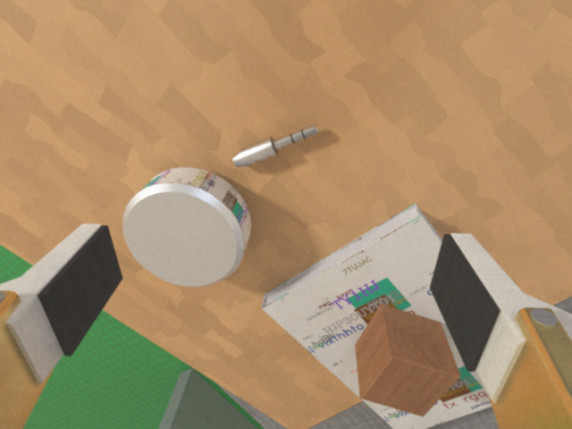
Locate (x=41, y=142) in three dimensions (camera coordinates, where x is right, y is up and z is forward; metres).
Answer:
(-0.173, 0.051, 0.255)

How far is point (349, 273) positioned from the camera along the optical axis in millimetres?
265

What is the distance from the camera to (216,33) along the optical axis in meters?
0.210

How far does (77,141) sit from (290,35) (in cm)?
16.4

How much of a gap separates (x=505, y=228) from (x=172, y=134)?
0.793ft

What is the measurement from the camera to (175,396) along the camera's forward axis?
59.59 inches

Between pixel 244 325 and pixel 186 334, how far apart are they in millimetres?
59

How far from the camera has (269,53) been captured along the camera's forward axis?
21.2cm

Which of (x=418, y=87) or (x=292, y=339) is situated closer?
(x=418, y=87)

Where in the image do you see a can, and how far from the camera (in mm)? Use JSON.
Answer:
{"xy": [188, 227], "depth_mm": 237}

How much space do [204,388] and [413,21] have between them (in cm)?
172.8

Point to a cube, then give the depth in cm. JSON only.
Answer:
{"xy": [404, 361], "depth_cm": 23.4}

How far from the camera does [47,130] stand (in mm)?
250

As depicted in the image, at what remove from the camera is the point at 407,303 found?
10.77 inches

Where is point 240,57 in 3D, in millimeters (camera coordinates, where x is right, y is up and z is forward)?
(-27, 94, 215)

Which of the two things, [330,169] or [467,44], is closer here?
[467,44]

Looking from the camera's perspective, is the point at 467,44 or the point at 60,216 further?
the point at 60,216

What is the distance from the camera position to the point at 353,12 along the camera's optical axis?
0.198 m

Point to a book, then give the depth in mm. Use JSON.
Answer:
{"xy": [354, 297], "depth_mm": 275}

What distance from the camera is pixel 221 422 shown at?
63.33 inches

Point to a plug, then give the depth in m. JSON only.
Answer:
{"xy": [270, 147], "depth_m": 0.228}
